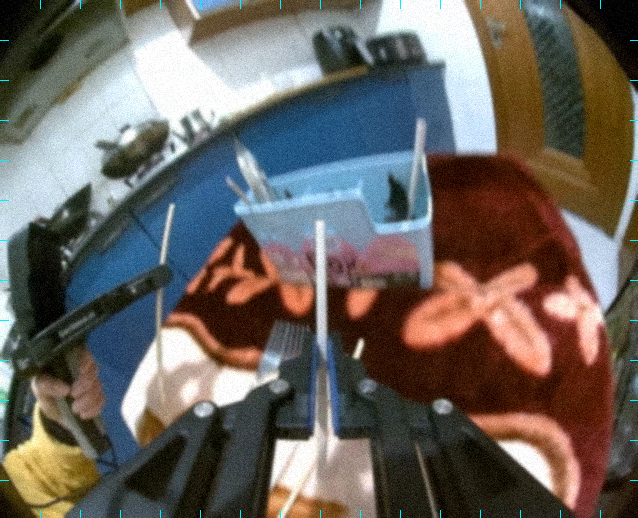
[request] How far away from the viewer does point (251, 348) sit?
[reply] About 0.249 metres.
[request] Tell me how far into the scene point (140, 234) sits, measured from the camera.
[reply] Depth: 0.578 metres.
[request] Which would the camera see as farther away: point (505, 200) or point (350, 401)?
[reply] Point (505, 200), I'd say.
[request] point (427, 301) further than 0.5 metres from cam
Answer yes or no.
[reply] No.
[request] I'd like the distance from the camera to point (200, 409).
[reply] Roughly 0.062 metres from the viewpoint.
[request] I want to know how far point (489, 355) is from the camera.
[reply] Around 0.152 metres.
